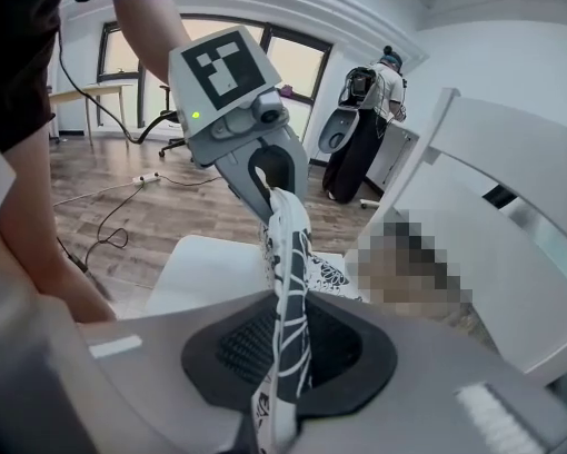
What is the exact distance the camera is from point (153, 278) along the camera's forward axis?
68.0cm

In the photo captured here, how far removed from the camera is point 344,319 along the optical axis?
0.067 meters

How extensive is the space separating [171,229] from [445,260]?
1.160 metres

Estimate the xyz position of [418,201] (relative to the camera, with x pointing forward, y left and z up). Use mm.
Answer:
(228, -225, 38)

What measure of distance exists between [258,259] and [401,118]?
1.780 metres

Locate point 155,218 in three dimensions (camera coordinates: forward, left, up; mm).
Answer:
(932, 820, 37)

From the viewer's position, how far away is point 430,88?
1.128 meters

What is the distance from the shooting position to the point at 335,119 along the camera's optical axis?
1.326 meters

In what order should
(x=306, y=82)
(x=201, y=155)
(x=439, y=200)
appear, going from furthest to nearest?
(x=306, y=82) > (x=439, y=200) > (x=201, y=155)

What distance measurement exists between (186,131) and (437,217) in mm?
327

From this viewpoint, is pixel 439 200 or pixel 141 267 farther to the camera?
pixel 141 267

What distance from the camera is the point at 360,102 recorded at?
1.112 m

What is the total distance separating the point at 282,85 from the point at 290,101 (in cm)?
26.9

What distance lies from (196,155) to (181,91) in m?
0.055

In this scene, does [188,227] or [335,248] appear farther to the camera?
[335,248]

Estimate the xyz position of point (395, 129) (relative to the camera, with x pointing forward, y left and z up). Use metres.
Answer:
(1.412, -1.212, 1.041)

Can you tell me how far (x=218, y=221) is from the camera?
106.4 cm

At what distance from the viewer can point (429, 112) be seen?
1.227m

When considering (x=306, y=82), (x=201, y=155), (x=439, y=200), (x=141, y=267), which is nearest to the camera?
(x=201, y=155)

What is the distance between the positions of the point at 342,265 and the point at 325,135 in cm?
141.6

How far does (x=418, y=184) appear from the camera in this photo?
9.02 inches

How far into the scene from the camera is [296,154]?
0.567ft

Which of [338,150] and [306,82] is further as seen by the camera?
[306,82]
